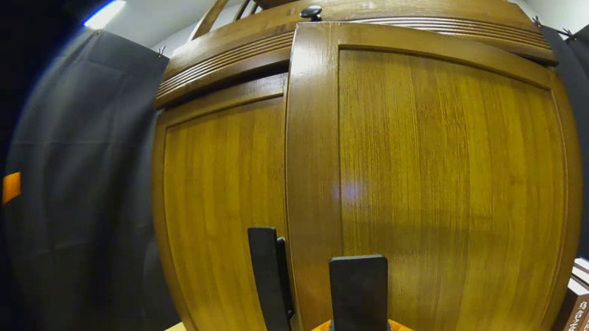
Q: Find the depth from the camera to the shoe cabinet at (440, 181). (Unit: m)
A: That's 0.18 metres.
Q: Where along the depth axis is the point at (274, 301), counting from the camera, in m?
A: Its depth is about 0.21 metres.
